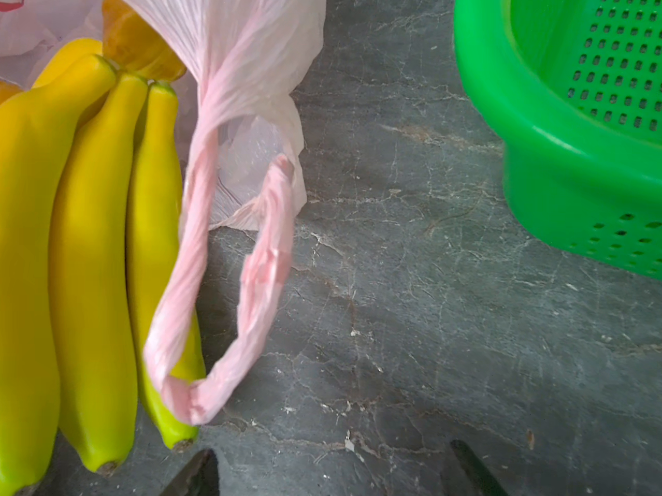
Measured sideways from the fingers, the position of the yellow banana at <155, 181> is 8.6 cm to the left.
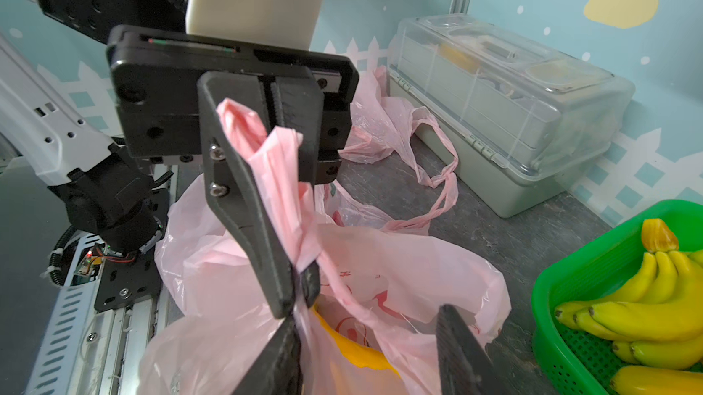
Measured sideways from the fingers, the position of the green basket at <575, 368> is 19.0 cm to the right.
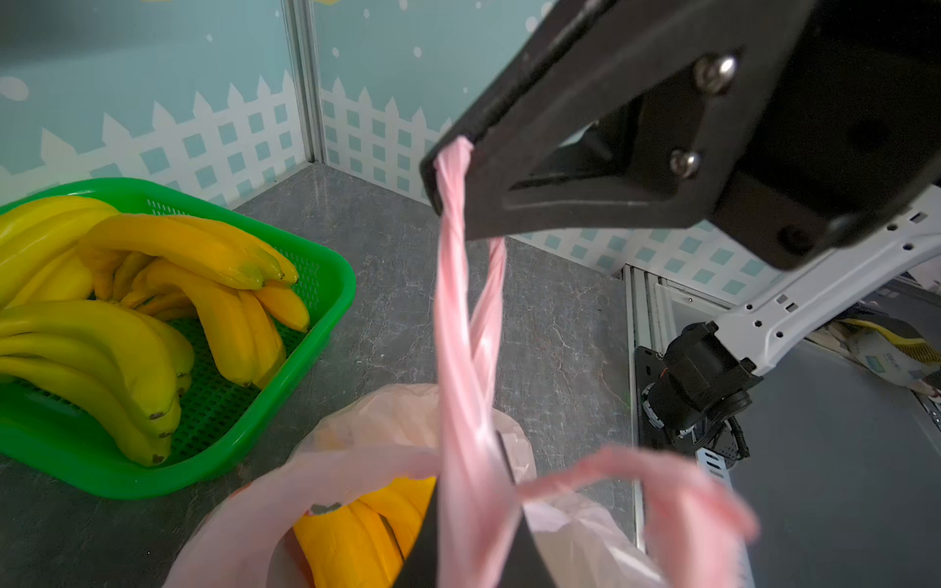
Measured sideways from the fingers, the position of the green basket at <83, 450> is 29.5 cm to the left.
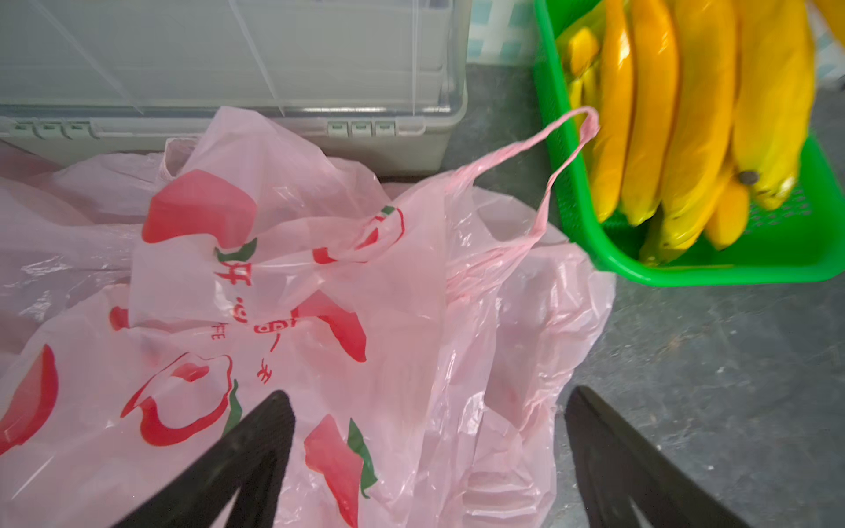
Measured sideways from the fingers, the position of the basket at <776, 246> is 37.0 cm to the right.
